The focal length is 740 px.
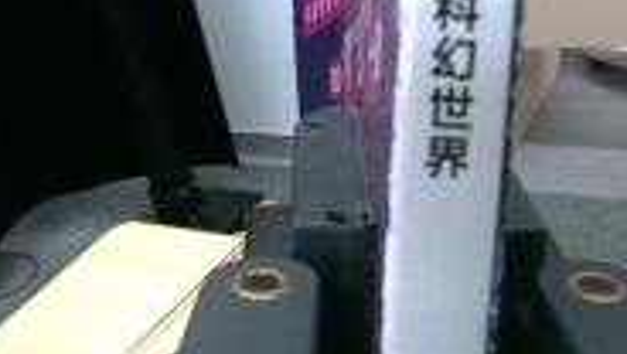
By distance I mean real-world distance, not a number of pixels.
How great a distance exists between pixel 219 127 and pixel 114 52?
338mm

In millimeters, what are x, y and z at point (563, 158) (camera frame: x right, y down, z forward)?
(586, -45, 1727)

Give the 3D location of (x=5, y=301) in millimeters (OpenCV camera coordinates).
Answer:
(-761, 305, 1864)

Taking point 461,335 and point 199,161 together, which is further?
point 199,161

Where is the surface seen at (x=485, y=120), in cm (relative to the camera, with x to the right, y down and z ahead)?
(1.4, -0.5, 5.9)

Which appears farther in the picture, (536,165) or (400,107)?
(536,165)

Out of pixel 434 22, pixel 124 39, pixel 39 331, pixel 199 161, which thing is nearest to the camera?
pixel 434 22

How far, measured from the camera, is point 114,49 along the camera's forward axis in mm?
1705

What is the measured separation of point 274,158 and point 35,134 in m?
0.61

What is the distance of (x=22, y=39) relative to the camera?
1689mm

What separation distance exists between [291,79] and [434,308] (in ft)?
6.12

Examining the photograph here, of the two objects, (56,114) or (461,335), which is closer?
(461,335)

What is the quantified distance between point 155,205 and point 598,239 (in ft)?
3.56

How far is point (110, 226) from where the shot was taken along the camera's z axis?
1.98 metres

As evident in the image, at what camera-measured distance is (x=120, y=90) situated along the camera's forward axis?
1772 mm

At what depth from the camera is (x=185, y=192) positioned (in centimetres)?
191.5

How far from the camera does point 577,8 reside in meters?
1.44

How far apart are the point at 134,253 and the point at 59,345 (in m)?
0.12

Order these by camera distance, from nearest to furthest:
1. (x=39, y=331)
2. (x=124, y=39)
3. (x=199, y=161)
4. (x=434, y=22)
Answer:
(x=434, y=22)
(x=39, y=331)
(x=124, y=39)
(x=199, y=161)

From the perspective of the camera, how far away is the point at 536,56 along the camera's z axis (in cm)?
188.6

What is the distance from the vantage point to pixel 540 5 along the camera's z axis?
147.8 cm

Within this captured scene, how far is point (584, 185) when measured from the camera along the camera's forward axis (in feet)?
5.34

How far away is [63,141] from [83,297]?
125.7 cm
